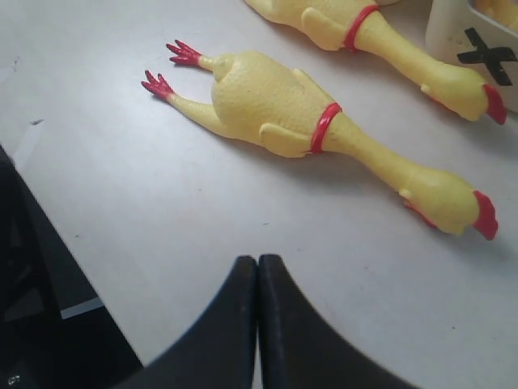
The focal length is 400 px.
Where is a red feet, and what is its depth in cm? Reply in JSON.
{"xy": [188, 56], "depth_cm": 47.1}
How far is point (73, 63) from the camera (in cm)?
50.2
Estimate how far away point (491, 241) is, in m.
0.35
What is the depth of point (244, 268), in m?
0.11
